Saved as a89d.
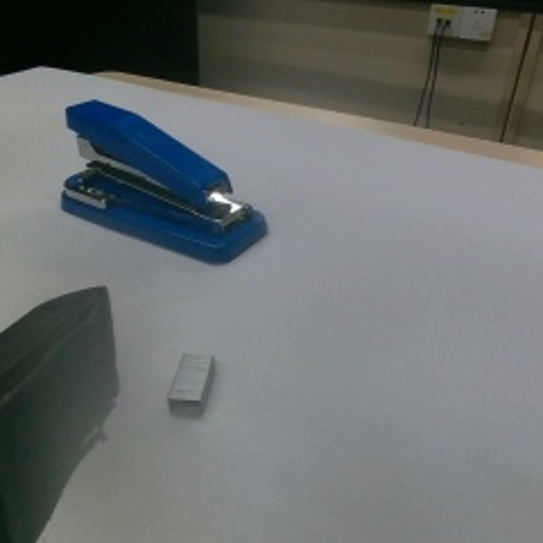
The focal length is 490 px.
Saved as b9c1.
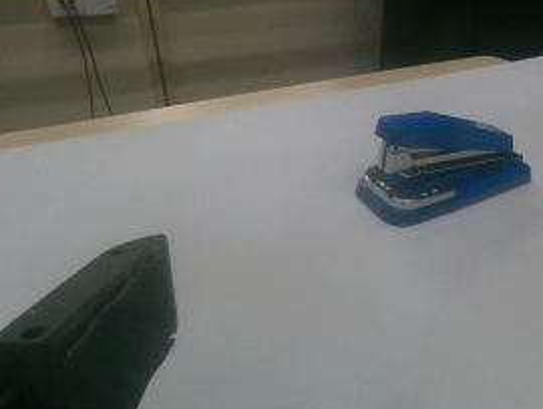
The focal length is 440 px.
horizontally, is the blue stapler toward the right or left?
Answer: right
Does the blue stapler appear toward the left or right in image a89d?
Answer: left
